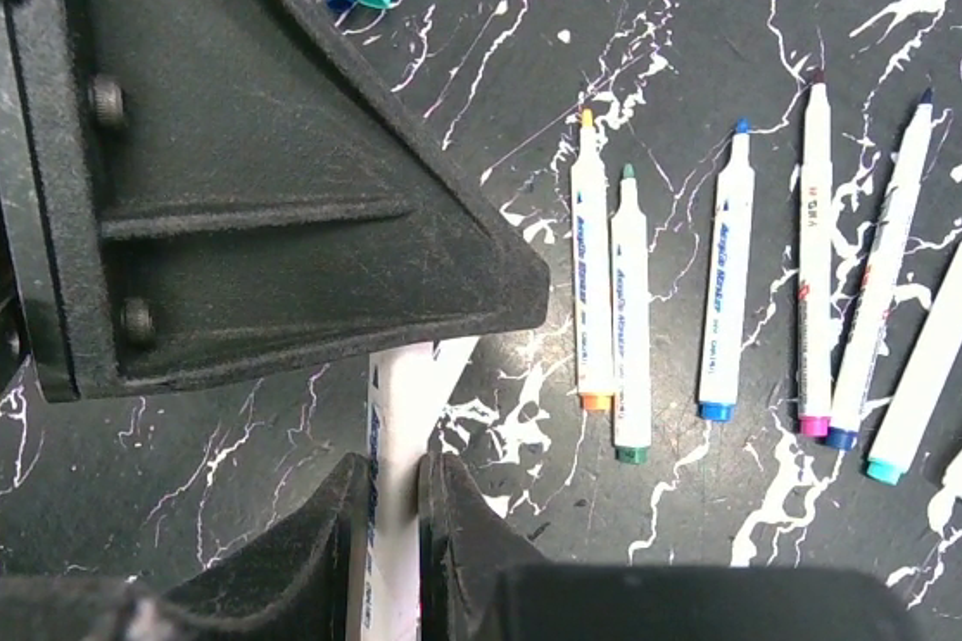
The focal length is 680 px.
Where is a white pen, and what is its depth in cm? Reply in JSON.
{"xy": [885, 261], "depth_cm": 24.2}
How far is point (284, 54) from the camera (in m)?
0.097
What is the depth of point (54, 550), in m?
0.278
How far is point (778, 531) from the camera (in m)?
0.255
